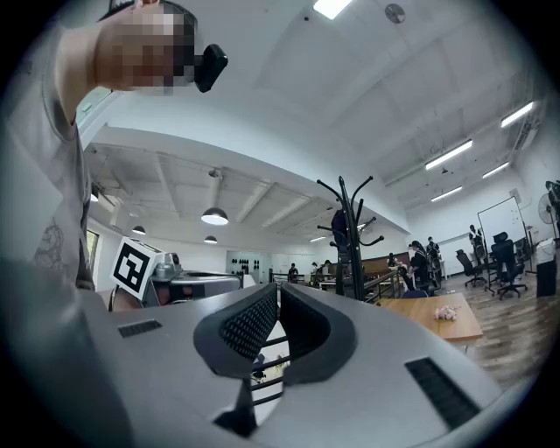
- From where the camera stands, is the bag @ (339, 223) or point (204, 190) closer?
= bag @ (339, 223)
